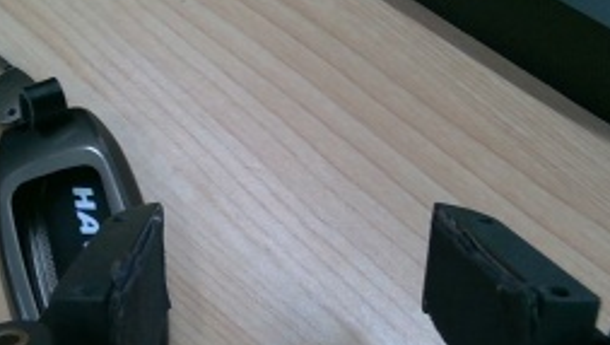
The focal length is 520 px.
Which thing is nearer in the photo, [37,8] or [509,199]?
[509,199]

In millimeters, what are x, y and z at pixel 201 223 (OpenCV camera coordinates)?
(-31, 15, 155)

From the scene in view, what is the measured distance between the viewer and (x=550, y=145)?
0.177 meters

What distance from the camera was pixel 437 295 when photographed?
0.311 feet

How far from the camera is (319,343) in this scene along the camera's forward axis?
140 millimetres

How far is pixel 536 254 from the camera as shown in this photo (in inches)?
3.18

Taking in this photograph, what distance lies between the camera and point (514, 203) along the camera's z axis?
16.6 centimetres

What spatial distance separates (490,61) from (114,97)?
5.15 inches

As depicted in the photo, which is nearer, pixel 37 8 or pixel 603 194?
pixel 603 194

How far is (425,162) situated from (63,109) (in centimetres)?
11.1

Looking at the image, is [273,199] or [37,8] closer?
[273,199]

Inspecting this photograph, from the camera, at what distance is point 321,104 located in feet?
0.588

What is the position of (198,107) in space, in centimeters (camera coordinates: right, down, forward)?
(-3.6, -2.2, 17.5)

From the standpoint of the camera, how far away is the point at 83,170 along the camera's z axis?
14.2cm

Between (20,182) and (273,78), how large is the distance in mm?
88

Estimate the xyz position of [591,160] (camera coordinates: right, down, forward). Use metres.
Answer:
(0.090, -0.003, 0.176)

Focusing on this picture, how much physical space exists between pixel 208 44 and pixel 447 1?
0.281ft

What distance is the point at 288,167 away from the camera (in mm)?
166

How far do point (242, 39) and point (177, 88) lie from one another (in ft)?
0.100

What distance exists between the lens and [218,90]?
0.587 ft
